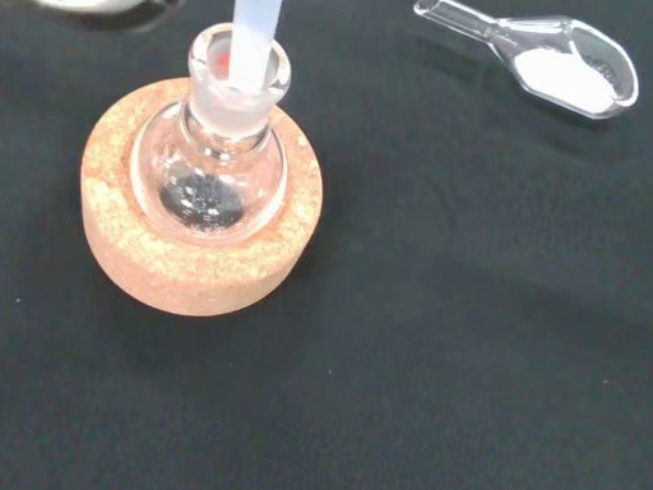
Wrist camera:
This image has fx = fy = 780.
Could you estimate how far pixel x=322, y=252 is from the camera? Give it in meters. Answer in a sentence. Answer: I'd estimate 0.290 m.
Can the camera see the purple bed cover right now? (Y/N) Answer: N.
